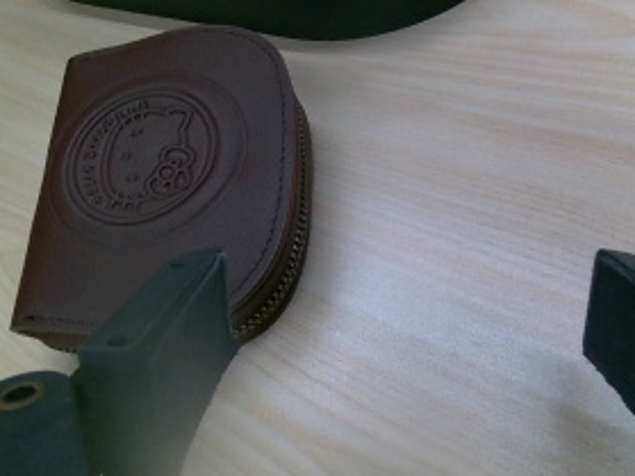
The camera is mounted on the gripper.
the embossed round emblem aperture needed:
0.049 m.
